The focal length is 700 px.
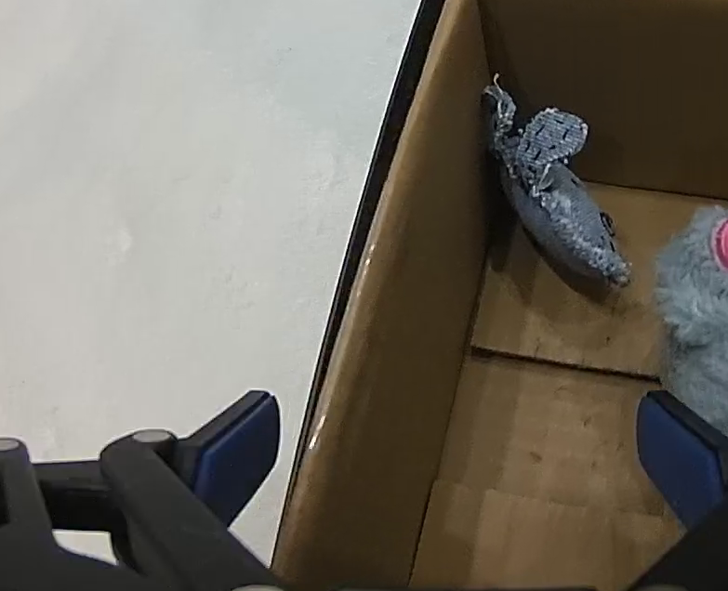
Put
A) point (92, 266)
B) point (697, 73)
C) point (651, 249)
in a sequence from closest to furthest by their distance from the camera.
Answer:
point (697, 73), point (651, 249), point (92, 266)

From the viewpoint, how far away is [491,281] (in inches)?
8.93

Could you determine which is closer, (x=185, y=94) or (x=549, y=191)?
(x=549, y=191)

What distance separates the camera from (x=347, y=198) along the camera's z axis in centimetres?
27.3

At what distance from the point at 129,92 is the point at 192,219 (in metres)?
0.107

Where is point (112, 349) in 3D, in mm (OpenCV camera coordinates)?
(-106, 24, 276)

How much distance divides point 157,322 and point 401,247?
6.22 inches

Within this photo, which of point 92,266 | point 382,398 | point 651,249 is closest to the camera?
point 382,398

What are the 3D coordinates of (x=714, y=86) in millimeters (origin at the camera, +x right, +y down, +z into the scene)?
(100, -59, 174)

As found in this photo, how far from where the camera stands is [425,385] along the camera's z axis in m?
0.180

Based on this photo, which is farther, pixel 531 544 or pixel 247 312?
pixel 247 312

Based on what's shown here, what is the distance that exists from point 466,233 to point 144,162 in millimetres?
189

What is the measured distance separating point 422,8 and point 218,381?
167 mm

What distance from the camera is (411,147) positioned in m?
0.151

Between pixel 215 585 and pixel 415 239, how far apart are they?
0.104 meters

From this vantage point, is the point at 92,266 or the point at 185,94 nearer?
the point at 92,266

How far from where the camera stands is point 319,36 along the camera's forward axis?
1.051 ft

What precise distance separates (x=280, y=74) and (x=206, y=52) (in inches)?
2.15

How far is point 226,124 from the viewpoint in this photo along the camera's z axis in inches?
12.28

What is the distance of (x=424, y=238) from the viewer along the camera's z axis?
163 mm

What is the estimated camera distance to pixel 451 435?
8.39 inches

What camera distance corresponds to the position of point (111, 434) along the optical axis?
0.258 m

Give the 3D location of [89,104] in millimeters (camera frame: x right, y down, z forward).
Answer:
(-156, -102, 355)
